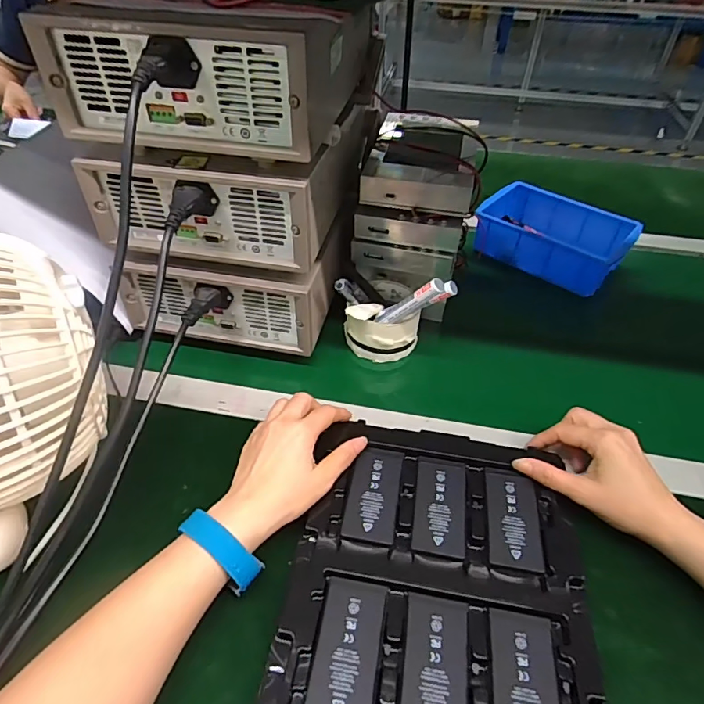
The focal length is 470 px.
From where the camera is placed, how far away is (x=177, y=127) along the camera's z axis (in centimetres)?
37.5

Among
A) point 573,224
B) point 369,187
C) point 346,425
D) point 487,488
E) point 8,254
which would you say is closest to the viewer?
point 8,254

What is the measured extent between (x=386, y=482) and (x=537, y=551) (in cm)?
13.1

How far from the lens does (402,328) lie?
508 millimetres

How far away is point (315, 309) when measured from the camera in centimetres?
49.3

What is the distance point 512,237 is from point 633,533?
0.404 metres

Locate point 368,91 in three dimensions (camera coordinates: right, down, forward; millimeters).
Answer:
(19, -288, 518)

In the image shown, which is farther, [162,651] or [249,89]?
[249,89]

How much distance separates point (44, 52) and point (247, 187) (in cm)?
16.8

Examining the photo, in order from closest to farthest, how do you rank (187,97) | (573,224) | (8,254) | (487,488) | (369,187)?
(8,254) < (187,97) < (487,488) < (369,187) < (573,224)

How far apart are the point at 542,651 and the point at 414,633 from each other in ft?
0.287

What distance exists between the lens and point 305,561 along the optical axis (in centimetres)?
36.3

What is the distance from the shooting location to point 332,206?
0.505 m

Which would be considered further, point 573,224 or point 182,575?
point 573,224

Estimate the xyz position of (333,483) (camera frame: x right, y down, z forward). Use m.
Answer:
(-0.015, 0.110, 0.390)

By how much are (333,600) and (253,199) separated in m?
0.329

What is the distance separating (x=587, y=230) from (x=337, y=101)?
428 mm

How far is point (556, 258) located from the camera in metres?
0.614

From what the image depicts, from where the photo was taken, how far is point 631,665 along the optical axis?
329mm

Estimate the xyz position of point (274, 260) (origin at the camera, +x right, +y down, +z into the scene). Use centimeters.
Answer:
(-7.3, -8.6, 44.3)

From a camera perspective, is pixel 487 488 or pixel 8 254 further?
pixel 487 488

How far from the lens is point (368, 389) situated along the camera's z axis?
571 millimetres

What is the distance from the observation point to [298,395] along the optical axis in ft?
1.414
